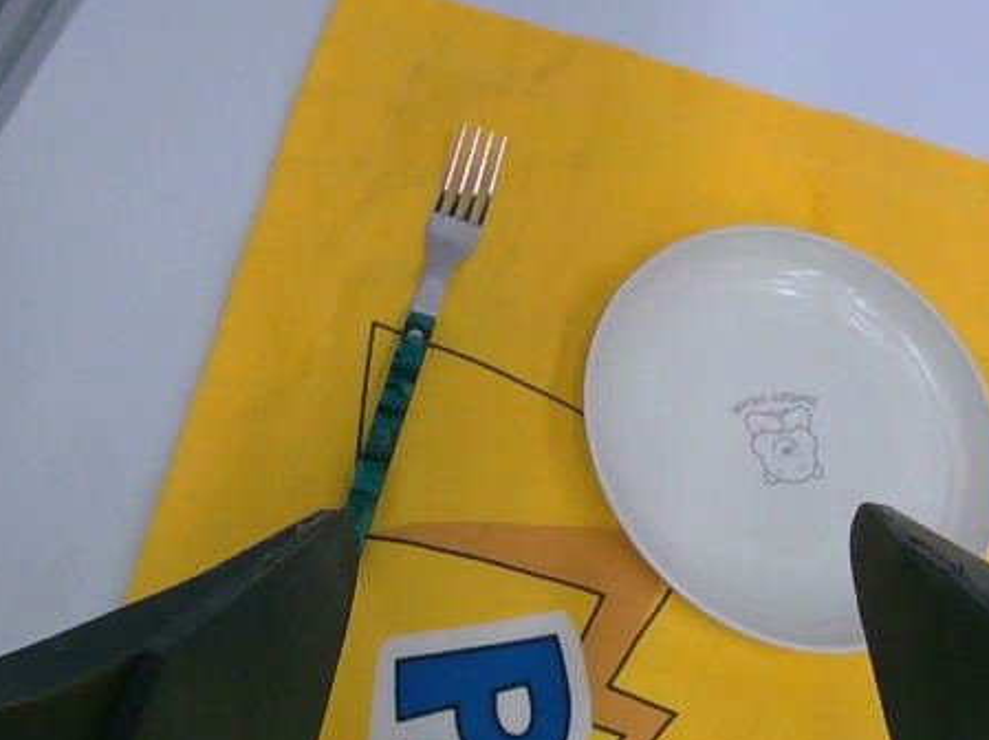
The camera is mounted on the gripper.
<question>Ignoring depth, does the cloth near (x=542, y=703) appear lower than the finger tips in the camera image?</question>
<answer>Yes.</answer>
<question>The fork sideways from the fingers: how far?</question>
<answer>Left: 65 mm.</answer>
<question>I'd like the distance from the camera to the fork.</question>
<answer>Approximately 404 mm.</answer>
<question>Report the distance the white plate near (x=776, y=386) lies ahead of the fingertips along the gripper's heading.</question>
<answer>Approximately 191 mm.</answer>
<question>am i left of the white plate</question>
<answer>Yes.</answer>
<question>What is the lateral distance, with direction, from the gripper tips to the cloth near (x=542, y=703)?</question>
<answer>Left: 21 mm.</answer>
